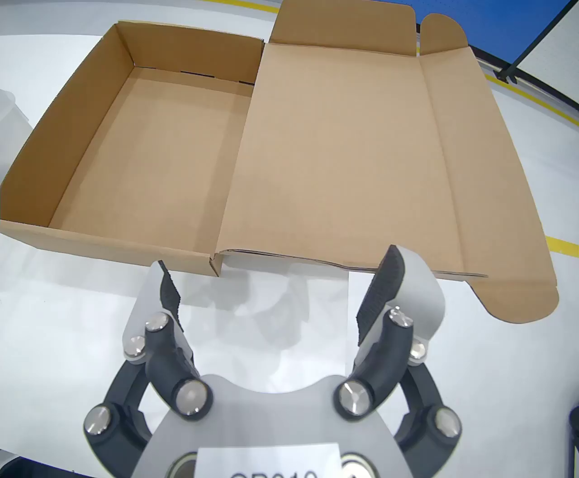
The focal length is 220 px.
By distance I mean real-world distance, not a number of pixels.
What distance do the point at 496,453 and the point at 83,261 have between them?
1013 millimetres

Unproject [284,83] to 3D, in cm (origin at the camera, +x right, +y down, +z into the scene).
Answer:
(-0.1, -17.6, 24.1)

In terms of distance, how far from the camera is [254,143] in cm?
20.6

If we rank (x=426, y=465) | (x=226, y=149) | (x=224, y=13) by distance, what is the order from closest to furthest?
(x=426, y=465)
(x=226, y=149)
(x=224, y=13)

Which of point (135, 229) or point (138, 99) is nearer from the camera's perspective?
point (135, 229)

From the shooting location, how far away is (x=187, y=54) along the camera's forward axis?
0.298 meters

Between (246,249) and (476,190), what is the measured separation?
207 millimetres

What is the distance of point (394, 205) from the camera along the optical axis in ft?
0.608

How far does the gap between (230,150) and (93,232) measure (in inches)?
7.12

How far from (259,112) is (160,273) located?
193mm

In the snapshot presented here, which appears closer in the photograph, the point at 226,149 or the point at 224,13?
the point at 226,149

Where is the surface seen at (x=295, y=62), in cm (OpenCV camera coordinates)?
(1.2, -21.6, 25.9)

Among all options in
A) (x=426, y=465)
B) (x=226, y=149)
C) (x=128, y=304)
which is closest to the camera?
(x=426, y=465)

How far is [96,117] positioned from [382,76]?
360mm

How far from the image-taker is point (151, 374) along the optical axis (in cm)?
6.5

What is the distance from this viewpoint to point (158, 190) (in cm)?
24.9

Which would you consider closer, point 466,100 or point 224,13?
point 466,100

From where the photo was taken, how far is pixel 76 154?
0.790 feet

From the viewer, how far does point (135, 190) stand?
9.70 inches

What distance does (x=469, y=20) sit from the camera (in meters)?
1.268

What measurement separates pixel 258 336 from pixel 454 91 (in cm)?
33.3

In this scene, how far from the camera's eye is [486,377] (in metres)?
0.574

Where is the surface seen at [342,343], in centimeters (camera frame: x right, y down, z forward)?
(5.7, 10.9, 21.9)
